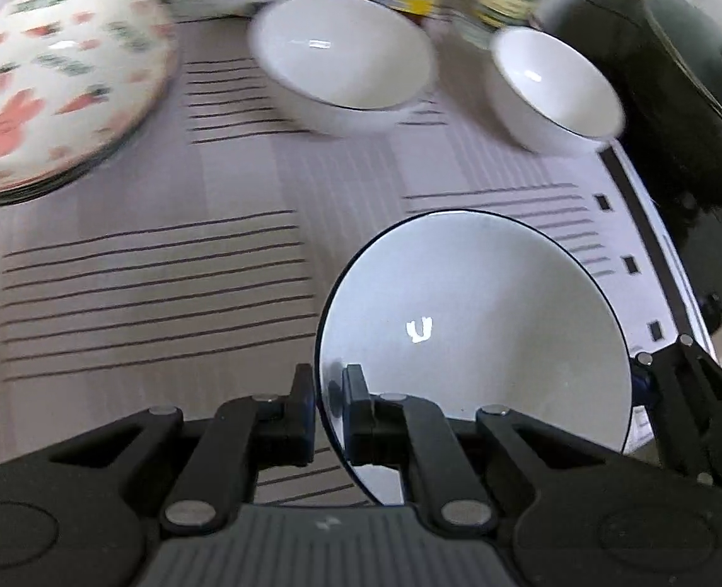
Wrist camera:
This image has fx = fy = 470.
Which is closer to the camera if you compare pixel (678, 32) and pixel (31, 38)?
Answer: Pixel (678, 32) and pixel (31, 38) differ in depth, and the closer of them is pixel (31, 38).
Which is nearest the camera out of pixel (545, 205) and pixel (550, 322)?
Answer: In this photo, of pixel (545, 205) and pixel (550, 322), the one closer to the camera is pixel (550, 322).
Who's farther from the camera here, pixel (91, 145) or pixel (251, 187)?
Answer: Out of pixel (91, 145) and pixel (251, 187), the one further from the camera is pixel (251, 187).
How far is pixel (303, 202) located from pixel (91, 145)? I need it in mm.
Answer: In the real scene, pixel (303, 202) and pixel (91, 145) are separated by 138 mm, point to point.
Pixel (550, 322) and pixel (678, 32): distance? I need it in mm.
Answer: Pixel (550, 322) and pixel (678, 32) sit about 483 mm from each other.
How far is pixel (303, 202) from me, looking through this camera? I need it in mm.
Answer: The range from the camera to pixel (303, 202) is 291 mm.
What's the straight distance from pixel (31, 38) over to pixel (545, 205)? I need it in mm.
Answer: The 3D distance between pixel (31, 38) and pixel (545, 205) comes to 418 mm.
